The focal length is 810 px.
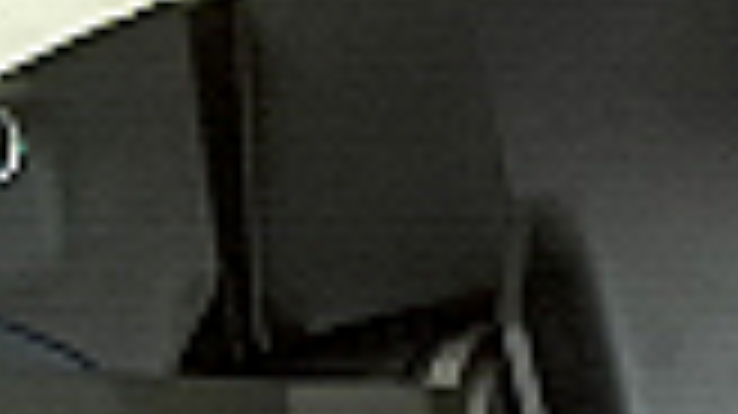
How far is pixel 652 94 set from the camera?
1.224 ft

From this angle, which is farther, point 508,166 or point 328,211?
point 328,211

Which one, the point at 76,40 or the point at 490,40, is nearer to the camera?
the point at 490,40

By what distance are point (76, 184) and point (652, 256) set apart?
38.6cm

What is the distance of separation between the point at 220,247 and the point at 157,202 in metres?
0.056

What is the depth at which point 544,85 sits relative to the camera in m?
0.396

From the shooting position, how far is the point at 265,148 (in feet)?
1.766

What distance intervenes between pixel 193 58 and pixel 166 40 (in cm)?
2.4

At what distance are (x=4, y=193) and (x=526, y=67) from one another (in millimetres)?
394

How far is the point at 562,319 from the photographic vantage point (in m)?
0.383

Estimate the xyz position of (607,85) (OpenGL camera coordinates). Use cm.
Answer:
(11.6, 5.9, -38.3)

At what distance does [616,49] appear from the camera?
1.249 feet

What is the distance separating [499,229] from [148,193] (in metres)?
0.234

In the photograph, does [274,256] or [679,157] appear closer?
[679,157]

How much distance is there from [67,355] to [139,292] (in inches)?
2.94

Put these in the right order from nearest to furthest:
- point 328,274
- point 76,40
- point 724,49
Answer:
point 724,49 → point 328,274 → point 76,40

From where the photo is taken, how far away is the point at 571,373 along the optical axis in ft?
1.245

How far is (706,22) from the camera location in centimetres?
36.2

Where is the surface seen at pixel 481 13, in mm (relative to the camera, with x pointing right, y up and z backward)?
(58, 101, -414)

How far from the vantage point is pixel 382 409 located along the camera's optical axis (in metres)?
0.306

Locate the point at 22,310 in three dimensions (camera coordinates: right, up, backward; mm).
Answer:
(-233, -70, -600)

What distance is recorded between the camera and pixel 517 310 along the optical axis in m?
0.365

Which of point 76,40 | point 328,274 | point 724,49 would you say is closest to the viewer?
point 724,49
